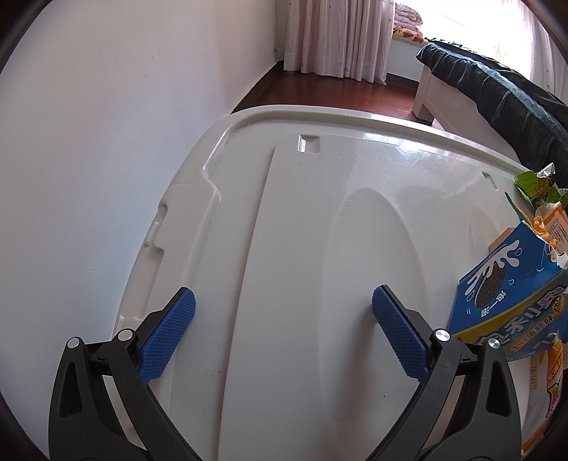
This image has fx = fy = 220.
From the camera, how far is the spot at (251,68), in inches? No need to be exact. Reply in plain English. 35 inches, roughly.
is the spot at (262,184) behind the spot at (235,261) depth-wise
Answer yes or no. yes
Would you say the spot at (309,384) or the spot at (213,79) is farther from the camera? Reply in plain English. the spot at (213,79)
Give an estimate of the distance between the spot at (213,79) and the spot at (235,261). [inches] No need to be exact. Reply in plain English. Around 29 inches.
